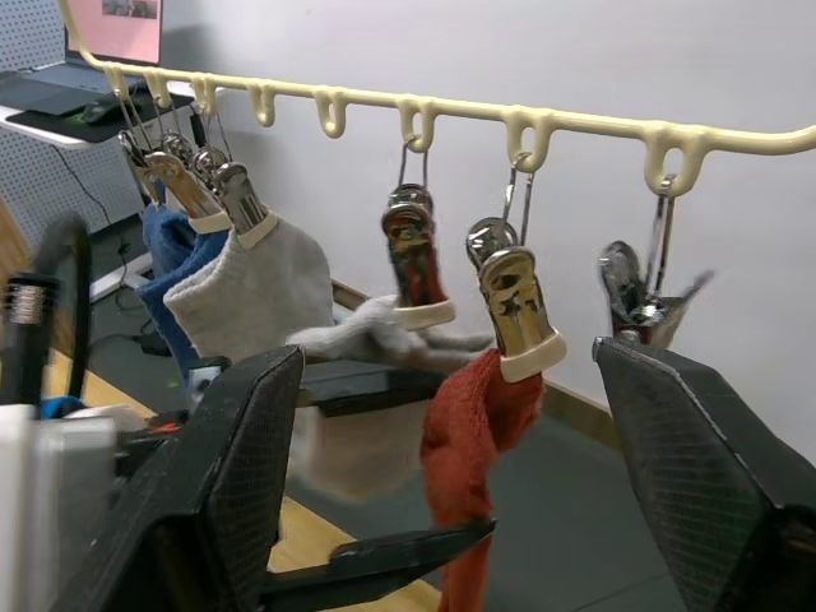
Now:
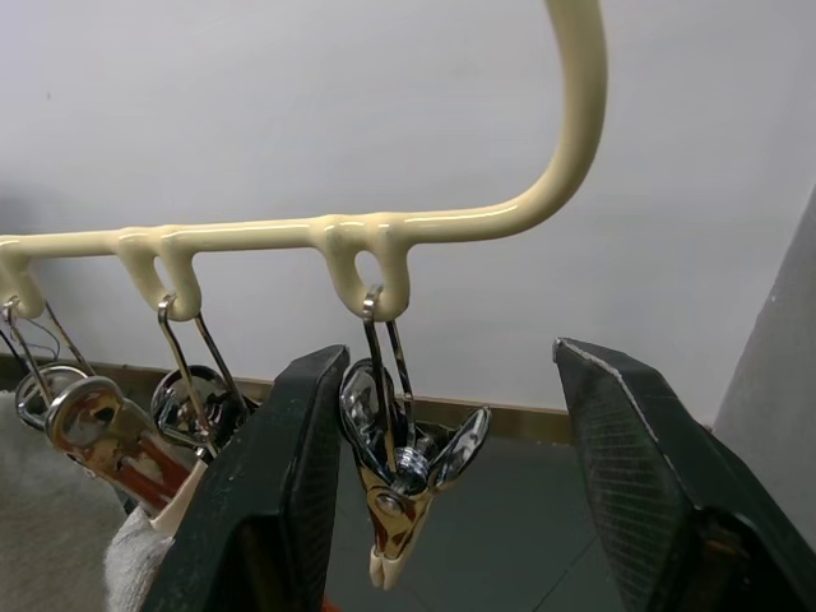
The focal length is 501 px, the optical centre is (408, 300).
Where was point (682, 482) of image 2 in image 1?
on the gripper
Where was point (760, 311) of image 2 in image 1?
out of view
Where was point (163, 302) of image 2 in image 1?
moved
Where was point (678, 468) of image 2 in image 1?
on the gripper
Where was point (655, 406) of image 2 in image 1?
on the gripper
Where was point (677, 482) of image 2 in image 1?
on the gripper
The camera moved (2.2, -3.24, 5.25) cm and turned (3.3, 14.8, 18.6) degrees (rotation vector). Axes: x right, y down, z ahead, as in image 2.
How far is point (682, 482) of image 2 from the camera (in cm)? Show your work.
Match in image 1: it moves with the camera, so can't triangulate
Estimated depth ≈ 6.1 cm
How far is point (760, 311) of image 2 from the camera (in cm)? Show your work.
Match in image 1: out of view, so can't triangulate
Estimated depth ≈ 79.5 cm
